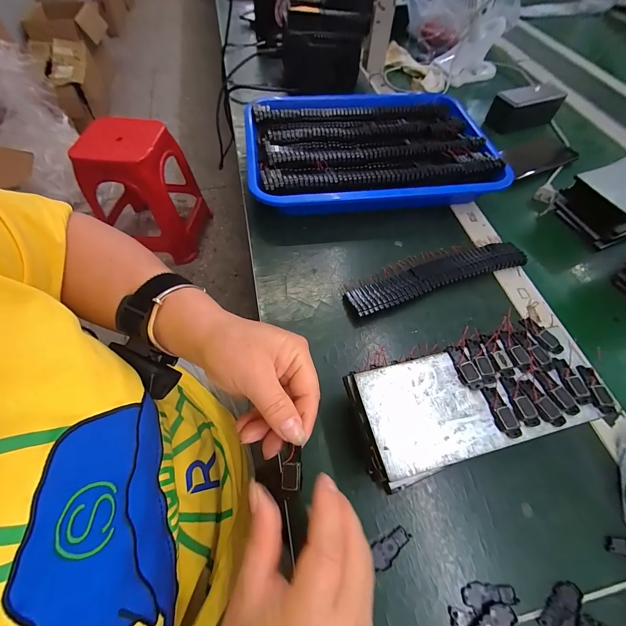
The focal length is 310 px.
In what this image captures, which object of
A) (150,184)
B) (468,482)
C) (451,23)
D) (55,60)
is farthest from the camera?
(55,60)

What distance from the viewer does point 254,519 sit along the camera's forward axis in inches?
7.19

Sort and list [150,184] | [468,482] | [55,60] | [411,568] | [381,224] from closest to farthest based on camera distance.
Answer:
[411,568]
[468,482]
[381,224]
[150,184]
[55,60]

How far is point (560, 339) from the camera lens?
0.27 meters

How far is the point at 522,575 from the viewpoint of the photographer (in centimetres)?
23.1

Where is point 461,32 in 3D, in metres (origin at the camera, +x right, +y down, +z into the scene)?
(0.324, -0.612, 0.669)

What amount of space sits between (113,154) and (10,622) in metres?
1.31

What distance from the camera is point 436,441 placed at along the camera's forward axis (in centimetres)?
22.5

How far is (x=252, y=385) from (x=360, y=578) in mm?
125

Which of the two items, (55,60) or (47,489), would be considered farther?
(55,60)

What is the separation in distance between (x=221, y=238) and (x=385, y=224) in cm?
119.8

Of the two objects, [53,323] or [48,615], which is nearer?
[48,615]

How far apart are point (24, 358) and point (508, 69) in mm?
988

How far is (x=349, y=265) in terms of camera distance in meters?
0.38

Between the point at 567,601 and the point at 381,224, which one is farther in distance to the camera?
the point at 381,224

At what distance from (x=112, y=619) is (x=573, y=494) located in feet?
1.14

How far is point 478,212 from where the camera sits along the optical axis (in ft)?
1.45

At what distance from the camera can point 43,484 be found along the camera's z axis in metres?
0.17

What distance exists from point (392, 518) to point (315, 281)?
0.25m

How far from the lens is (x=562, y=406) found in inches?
9.40

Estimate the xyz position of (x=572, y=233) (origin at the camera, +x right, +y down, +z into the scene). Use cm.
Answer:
(37.3, -11.5, 44.1)

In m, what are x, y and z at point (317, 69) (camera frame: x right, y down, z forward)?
(0.009, -0.488, 0.615)

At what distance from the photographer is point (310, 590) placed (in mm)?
150
